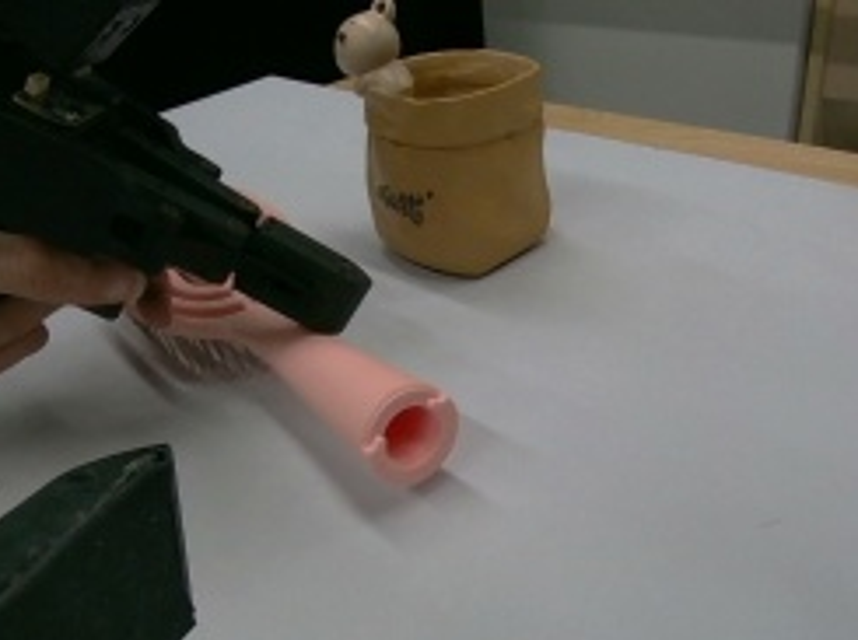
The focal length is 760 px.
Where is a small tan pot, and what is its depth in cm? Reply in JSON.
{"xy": [457, 183], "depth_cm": 30.7}
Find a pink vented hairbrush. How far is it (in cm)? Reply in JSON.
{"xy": [379, 407], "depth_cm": 21.8}
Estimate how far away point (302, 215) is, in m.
0.41
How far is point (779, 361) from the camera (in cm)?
26.4
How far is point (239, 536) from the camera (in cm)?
22.5
